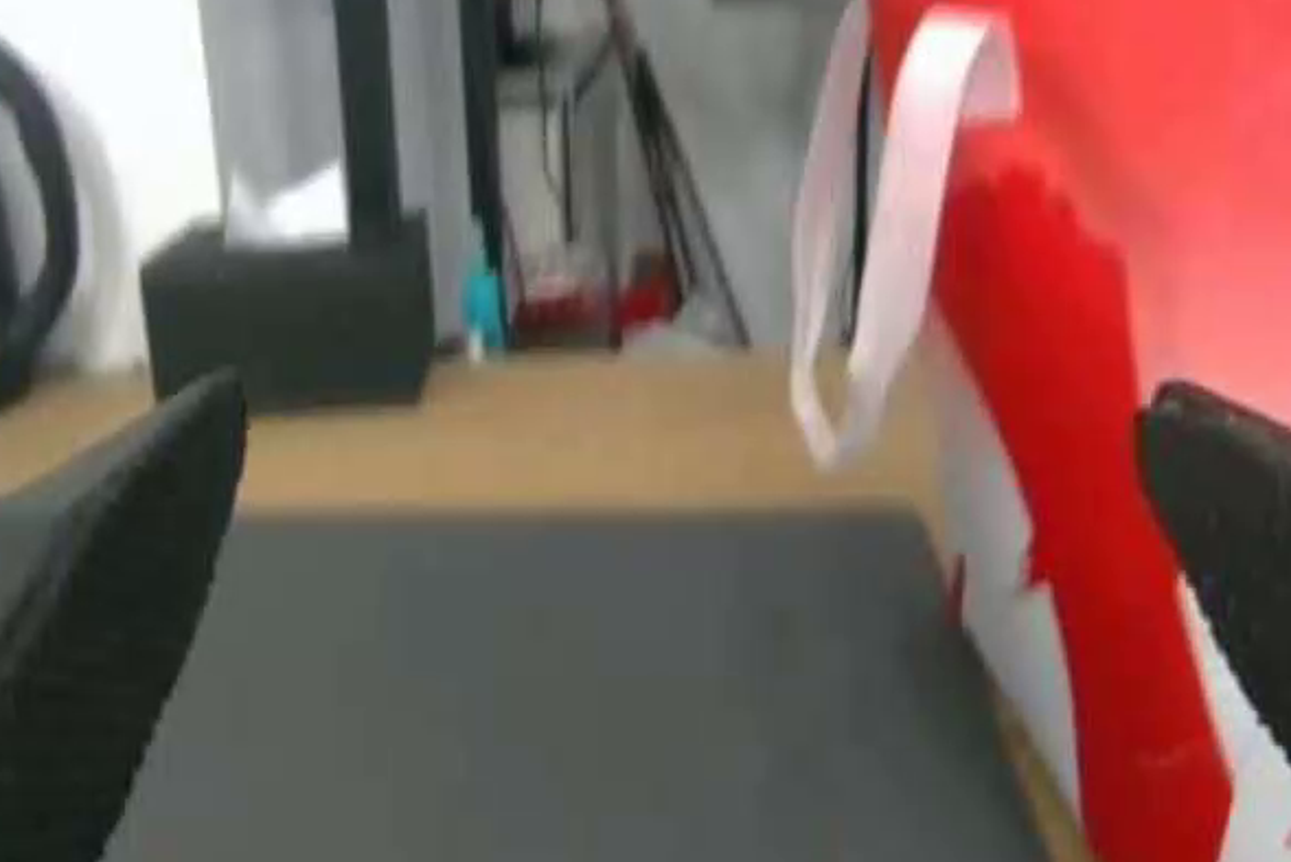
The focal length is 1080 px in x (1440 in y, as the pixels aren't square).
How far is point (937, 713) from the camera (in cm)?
47.8
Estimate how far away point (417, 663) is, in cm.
53.1
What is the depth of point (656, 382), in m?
0.856
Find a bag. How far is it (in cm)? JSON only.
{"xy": [1259, 47], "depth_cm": 26.7}
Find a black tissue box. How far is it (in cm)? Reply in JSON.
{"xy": [325, 327], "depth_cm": 80.8}
